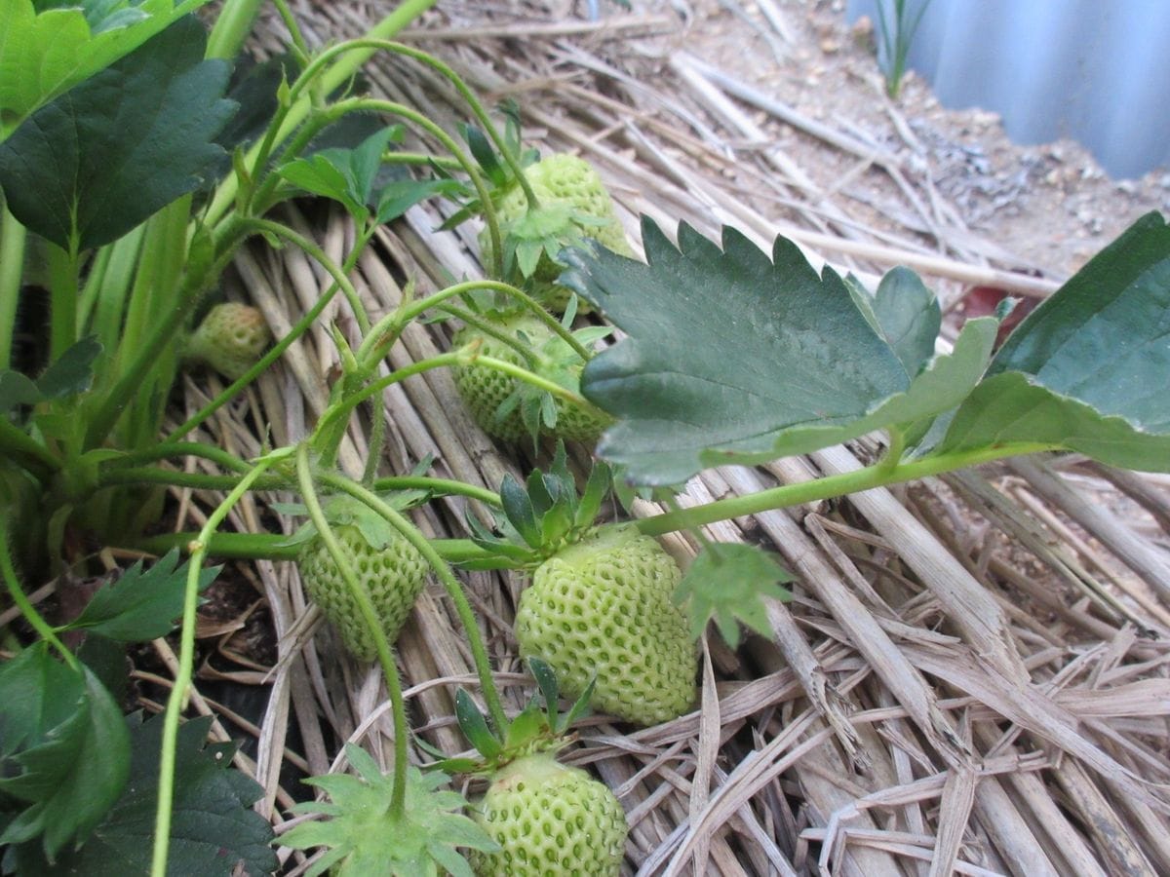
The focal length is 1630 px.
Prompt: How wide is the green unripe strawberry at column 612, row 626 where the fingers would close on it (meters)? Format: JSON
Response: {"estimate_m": 0.026}

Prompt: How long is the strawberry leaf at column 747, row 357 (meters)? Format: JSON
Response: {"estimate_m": 0.065}

